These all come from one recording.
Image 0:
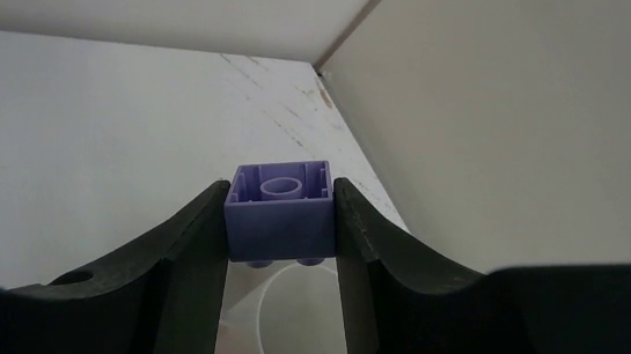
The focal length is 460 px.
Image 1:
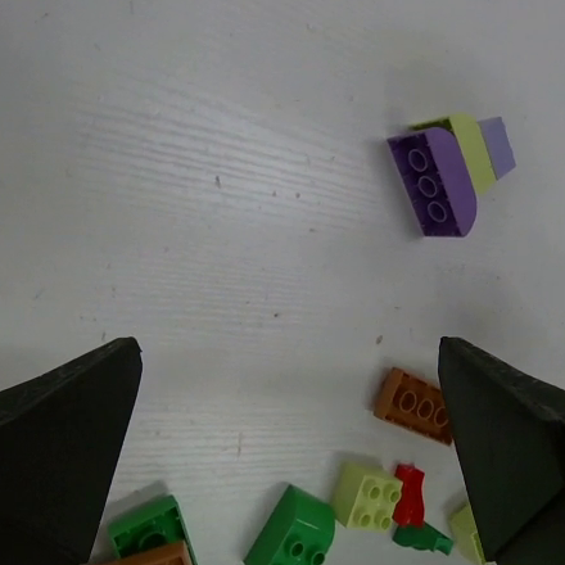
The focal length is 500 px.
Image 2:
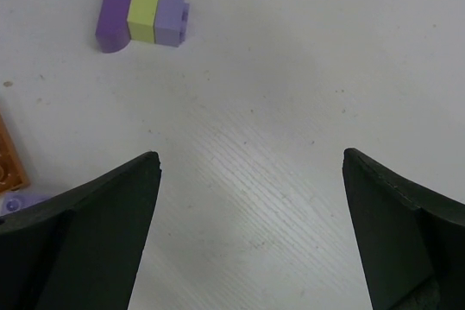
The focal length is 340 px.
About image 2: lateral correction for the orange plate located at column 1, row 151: Left
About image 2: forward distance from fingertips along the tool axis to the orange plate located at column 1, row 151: 0.048 m
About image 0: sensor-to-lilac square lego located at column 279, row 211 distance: 0.129 m
